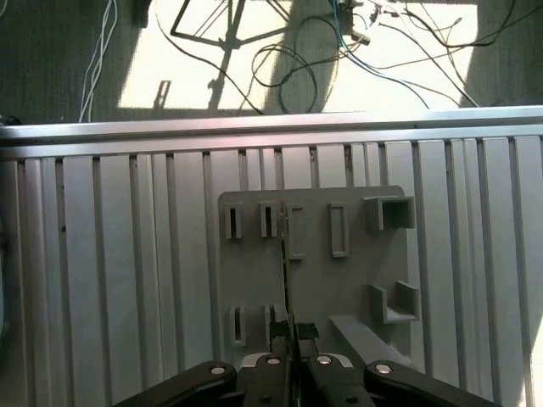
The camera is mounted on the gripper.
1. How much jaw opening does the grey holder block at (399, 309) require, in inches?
2in
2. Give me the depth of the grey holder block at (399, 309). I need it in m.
0.35m
